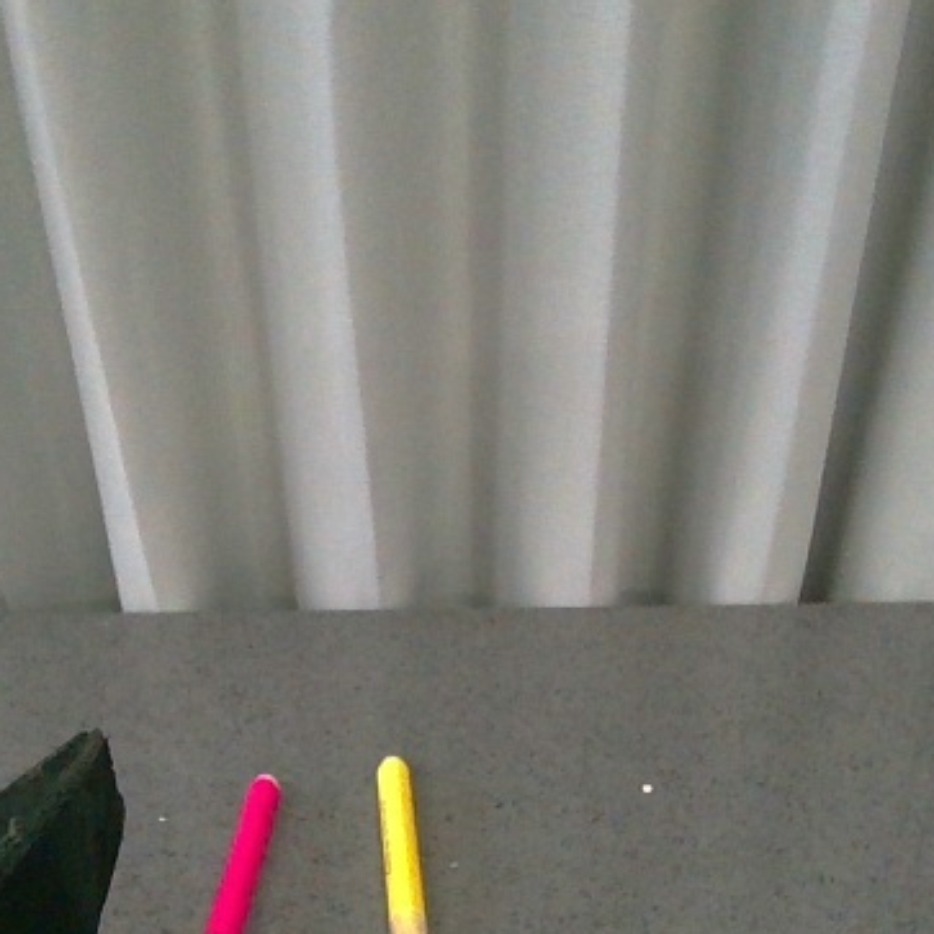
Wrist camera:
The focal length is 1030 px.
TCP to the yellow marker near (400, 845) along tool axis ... 25.9cm
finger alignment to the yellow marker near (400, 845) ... left 2.6cm, down 28.7cm
